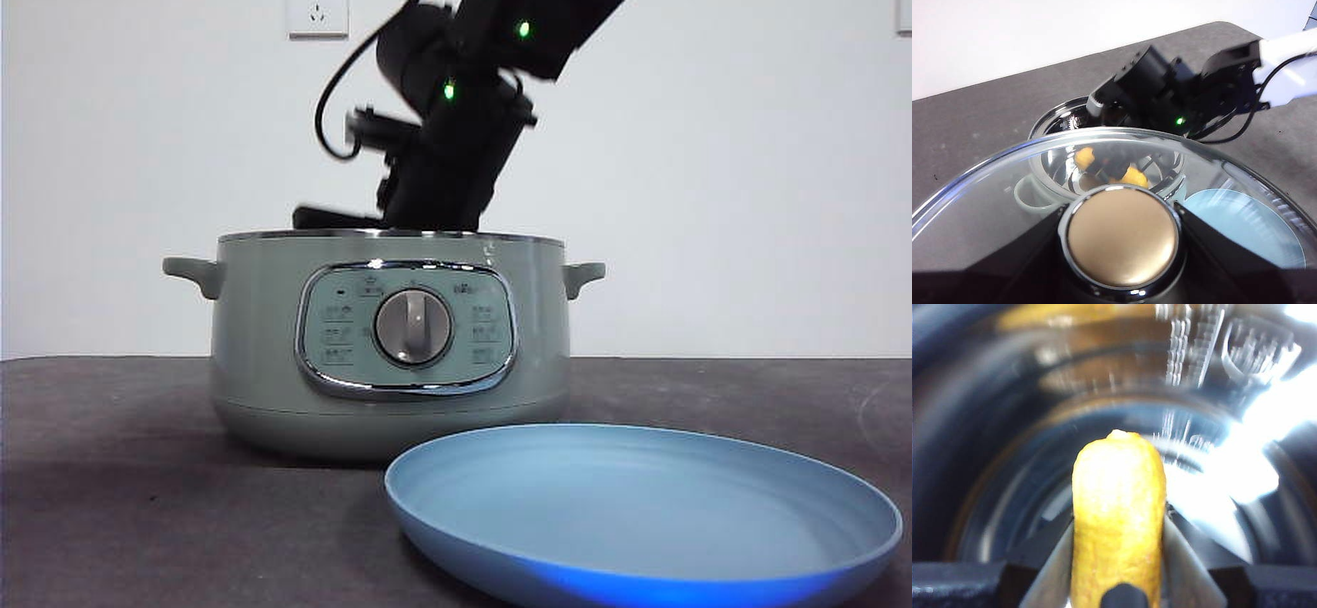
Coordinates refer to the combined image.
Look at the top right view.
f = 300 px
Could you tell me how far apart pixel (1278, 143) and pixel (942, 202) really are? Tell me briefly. Around 66.7 cm.
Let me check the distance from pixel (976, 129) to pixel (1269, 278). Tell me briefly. Approximately 70.8 cm.
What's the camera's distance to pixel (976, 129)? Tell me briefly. Pixel (976, 129) sits about 67.8 cm away.
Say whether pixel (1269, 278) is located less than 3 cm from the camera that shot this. No.
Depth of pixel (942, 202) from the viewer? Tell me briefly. The camera is 17.1 cm from pixel (942, 202).
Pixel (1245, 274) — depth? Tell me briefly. 7.1 cm from the camera.
